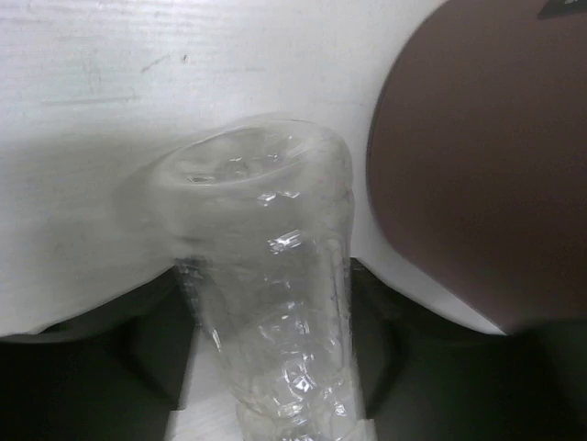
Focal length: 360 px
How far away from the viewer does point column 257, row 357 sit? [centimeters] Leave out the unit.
16.7
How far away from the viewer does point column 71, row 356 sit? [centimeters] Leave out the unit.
6.1
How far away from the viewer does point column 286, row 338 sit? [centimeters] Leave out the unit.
16.8
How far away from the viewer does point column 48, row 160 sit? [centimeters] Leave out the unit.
11.8
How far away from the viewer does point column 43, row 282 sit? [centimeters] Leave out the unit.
13.1
